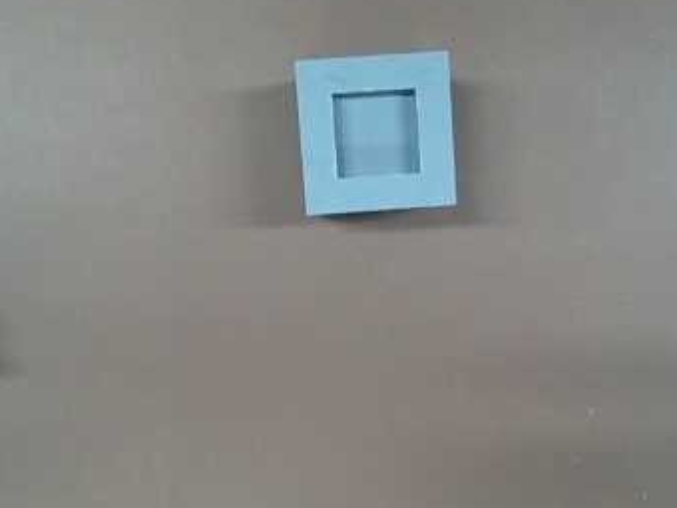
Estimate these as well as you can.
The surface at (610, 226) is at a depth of 21 in.
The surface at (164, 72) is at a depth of 21 in.
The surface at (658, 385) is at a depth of 22 in.
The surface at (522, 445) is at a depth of 22 in.
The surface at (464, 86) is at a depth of 21 in.
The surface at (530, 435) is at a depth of 22 in.
